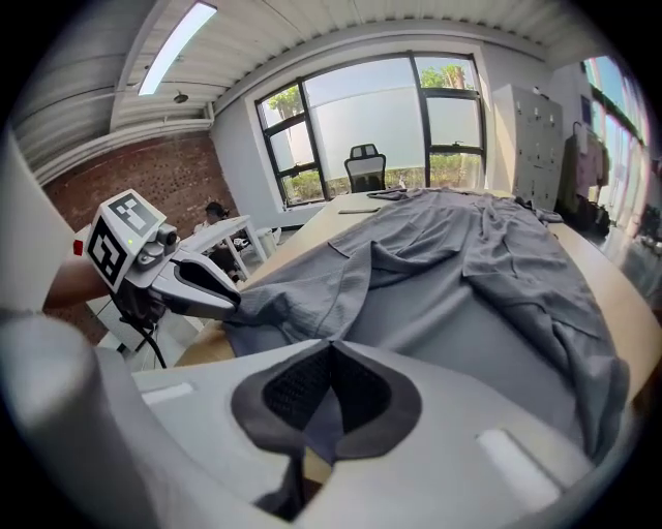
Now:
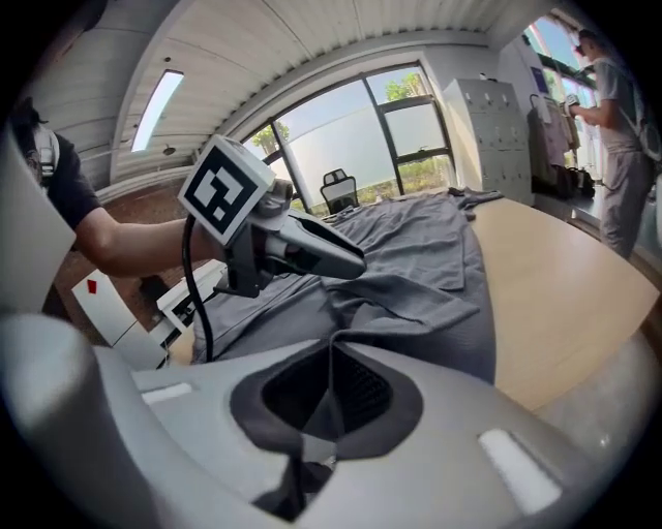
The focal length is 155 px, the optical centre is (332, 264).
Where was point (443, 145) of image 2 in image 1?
[478, 145]
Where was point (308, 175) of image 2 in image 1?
[331, 145]
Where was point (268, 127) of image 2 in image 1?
[294, 87]
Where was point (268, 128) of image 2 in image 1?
[294, 88]
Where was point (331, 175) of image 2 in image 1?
[360, 148]
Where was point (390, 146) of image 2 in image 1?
[426, 132]
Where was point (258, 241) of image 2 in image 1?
moved
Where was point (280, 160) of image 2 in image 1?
[301, 125]
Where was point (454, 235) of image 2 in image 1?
[560, 255]
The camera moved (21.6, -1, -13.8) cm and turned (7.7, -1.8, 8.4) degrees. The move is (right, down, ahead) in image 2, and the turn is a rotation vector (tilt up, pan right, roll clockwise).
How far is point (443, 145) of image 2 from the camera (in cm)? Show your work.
Same point in image 1: (478, 145)
Lens distortion: too large to triangulate
Depth by eye ≈ 171.9 cm
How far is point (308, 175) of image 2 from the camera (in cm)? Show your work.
Same point in image 1: (331, 145)
Lens distortion: too large to triangulate
Depth by eye ≈ 252.2 cm
